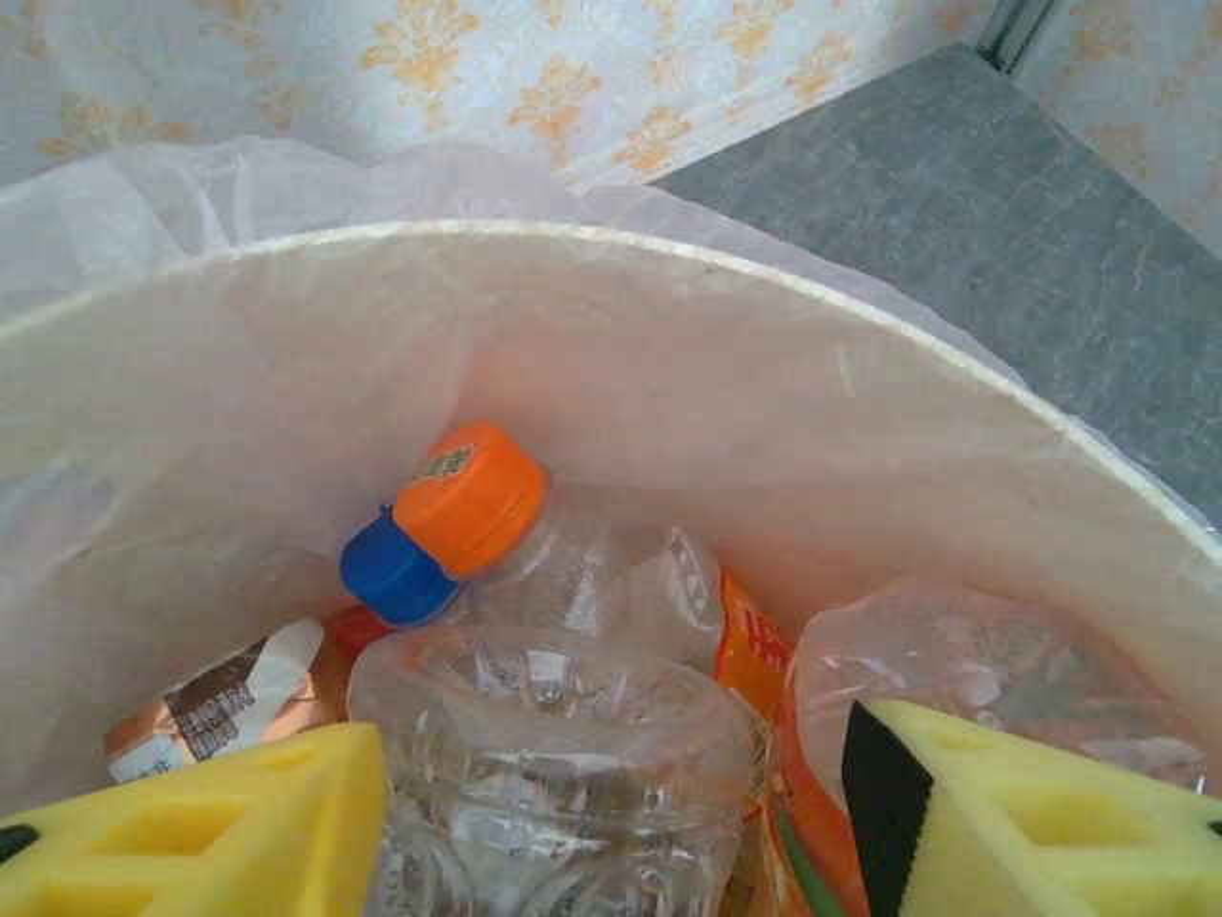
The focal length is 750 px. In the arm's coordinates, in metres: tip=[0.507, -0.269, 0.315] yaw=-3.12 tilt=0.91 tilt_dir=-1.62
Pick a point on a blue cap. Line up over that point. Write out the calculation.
Blue cap: pixel (392, 570)
Going straight down, the gripper lands at: (599, 755)
Gap right in the picture ≈ -0.045 m
Gap up in the picture ≈ 0.043 m
Picture right, in the arm's axes = (cos(yaw), sin(yaw)) = (cos(-3.12), sin(-3.12)) = (-1.000, -0.022)
Picture up, in the arm's axes = (-sin(yaw), cos(yaw)) = (0.022, -1.000)
Move = gap right × picture right + gap up × picture up = -0.045 × (-1.000, -0.022) + 0.043 × (0.022, -1.000) = (0.046, -0.042) m
New position = tip + move = (0.507, -0.269) + (0.046, -0.042) = (0.553, -0.311) m
Distance to move = √(0.046² + (-0.042)²) = 0.062 m
Already lined up (within 0.02 m)? 0.062 ≥ 0.02, so no
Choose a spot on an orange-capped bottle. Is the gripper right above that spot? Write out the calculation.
Orange-capped bottle: pixel (472, 497)
Going straight down, the gripper lands at: (599, 755)
Gap right in the picture ≈ -0.024 m
Gap up in the picture ≈ 0.049 m
Picture right, in the arm's axes = (cos(yaw), sin(yaw)) = (cos(-3.12), sin(-3.12)) = (-1.000, -0.022)
Picture up, in the arm's axes = (-sin(yaw), cos(yaw)) = (0.022, -1.000)
Move = gap right × picture right + gap up × picture up = -0.024 × (-1.000, -0.022) + 0.049 × (0.022, -1.000) = (0.025, -0.048) m
New position = tip + move = (0.507, -0.269) + (0.025, -0.048) = (0.532, -0.317) m
Distance to move = √(0.025² + (-0.048)²) = 0.054 m
Lined up (within 0.02 m)? 0.054 ≥ 0.02, so no
